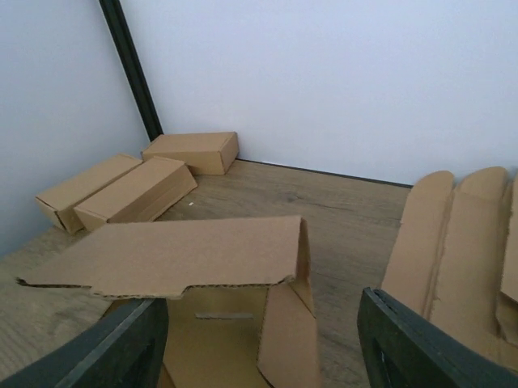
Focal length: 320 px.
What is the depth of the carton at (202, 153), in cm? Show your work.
True span ~ 19.8 cm
Edges: (142, 153), (237, 153)
Apparent span = 237 - 142 = 95 px
Distance = focal length * true span / apparent span = 320 * 19.8 / 95 = 66.7 cm
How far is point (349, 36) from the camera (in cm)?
45.7
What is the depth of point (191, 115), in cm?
71.7
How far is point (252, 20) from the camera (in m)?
0.516
